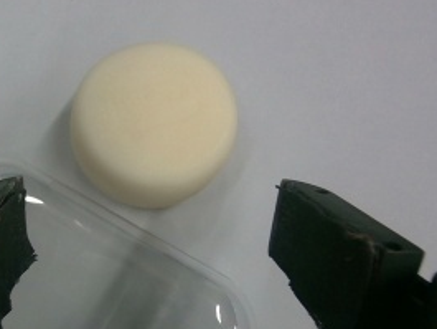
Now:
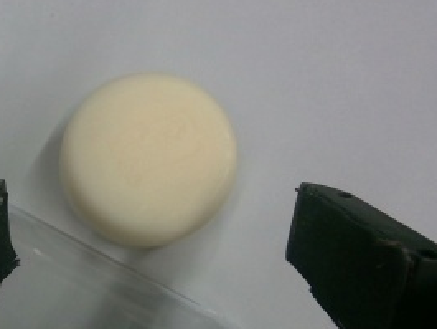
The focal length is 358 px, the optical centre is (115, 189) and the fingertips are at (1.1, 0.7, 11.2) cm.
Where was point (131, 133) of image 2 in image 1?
[137, 93]
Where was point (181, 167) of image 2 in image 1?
[183, 126]
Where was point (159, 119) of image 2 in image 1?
[164, 83]
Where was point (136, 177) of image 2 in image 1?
[140, 133]
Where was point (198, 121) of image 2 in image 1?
[201, 86]
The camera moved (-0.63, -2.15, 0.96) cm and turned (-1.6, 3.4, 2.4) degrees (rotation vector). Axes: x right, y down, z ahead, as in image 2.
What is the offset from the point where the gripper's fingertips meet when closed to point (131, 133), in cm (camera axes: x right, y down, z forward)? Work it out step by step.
Match in image 1: (137, 93)
Lens distortion: small
Corrected for the turn = (137, 93) rotated by (1.6, -3.4, -2.4) degrees = (112, 82)
Disparity in y = 82 − 133 = -51 px
Pixels from centre = 82 − 189 = -107 px
Depth = (focal length × move down − pixels from centre × move ahead) / disparity = (358 × (-2.15) − (-107) × 0.96) / (-51) = (-769.7 − (-102.72)) / (-51) = -666.98 / (-51) = 13.1 cm
Right of the camera = (x − centre x) × depth / focal length = (131 − 115) × 13.1 / 358 = 0.6 cm
Down from the camera = (y − centre y) × depth / focal length = (133 − 189) × 13.1 / 358 = -2.0 cm
From the fingertips = (right, down, depth) − fingertips = (0.6, -2.0, 13.1) − (1.1, 0.7, 11.2) = (-0.5, -2.7, 1.9) cm
Would the fingertips close on that exact spot? no
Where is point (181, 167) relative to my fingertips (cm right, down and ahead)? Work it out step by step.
Match in image 1: (183, 126)
Lens distortion: small
Corrected for the turn = (183, 126) rotated by (1.6, -3.4, -2.4) degrees = (159, 114)
Disparity in y = 114 − 167 = -53 px
Pixels from centre = 114 − 189 = -75 px
Depth = (focal length × move down − pixels from centre × move ahead) / disparity = (358 × (-2.15) − (-75) × 0.96) / (-53) = (-769.7 − (-72)) / (-53) = -697.7 / (-53) = 13.2 cm
Right of the camera = (x − centre x) × depth / focal length = (181 − 115) × 13.2 / 358 = 2.4 cm
Down from the camera = (y − centre y) × depth / focal length = (167 − 189) × 13.2 / 358 = -0.8 cm
From the fingertips = (right, down, depth) − fingertips = (2.4, -0.8, 13.2) − (1.1, 0.7, 11.2) = (1.3, -1.5, 2.0) cm
Would the fingertips close on that exact spot? no
